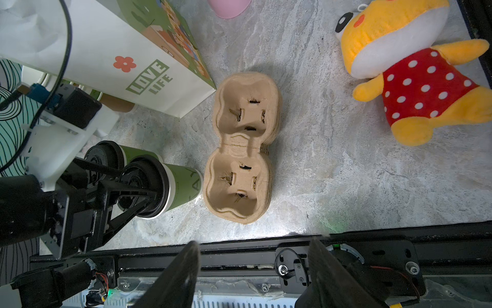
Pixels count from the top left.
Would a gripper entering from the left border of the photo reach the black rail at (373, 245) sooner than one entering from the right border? no
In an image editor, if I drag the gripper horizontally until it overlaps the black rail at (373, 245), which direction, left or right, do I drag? right
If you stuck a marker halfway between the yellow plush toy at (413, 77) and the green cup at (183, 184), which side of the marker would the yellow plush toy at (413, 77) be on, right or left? right
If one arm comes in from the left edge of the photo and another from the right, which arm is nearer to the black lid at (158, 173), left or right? left
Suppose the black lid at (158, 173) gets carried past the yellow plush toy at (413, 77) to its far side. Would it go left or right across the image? right
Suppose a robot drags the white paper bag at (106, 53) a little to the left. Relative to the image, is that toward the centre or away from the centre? away from the centre
